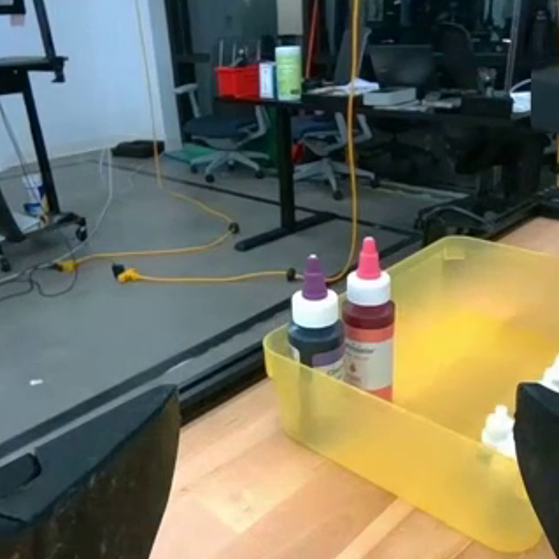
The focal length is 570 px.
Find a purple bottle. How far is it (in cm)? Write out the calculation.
Position in the image: (318, 326)
Edges: (293, 317), (339, 317)
Apparent size = 339 - 293 = 46 px
Physical size ≈ 2.7 cm
Depth = focal length * physical size / apparent size = 570 * 2.7 / 46 = 33.5 cm
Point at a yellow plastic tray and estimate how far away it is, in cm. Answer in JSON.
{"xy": [486, 318], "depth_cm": 51.0}
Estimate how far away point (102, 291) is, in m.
2.70
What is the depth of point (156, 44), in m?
4.33
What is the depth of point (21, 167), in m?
3.84
